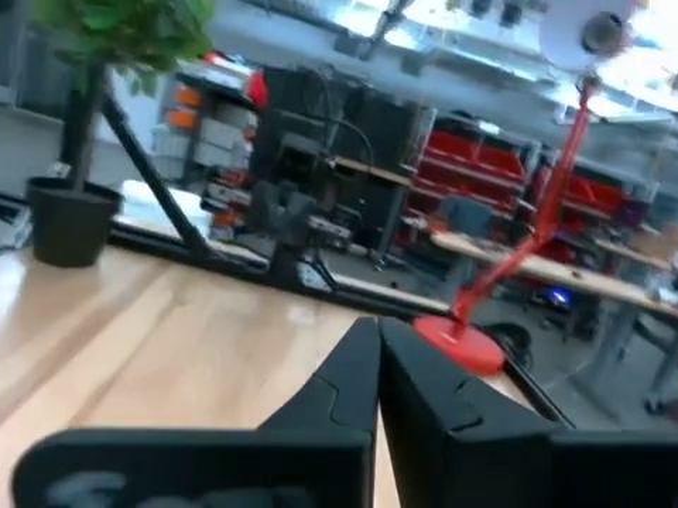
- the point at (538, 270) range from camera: 2.65 m
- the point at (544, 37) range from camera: 0.67 m
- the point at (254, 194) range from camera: 0.52 m
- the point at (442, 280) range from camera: 3.47 m
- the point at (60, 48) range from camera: 0.52 m
